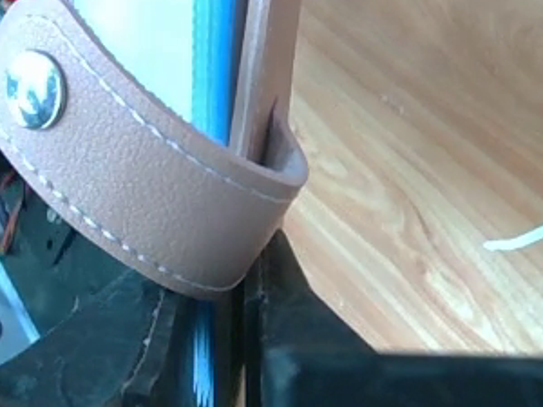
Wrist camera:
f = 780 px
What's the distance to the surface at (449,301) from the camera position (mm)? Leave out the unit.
295

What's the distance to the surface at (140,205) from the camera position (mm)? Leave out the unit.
93

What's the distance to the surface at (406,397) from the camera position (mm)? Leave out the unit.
34

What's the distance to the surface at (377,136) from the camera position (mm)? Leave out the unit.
322

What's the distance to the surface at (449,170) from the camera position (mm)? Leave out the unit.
298

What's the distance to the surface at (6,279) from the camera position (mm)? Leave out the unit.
508

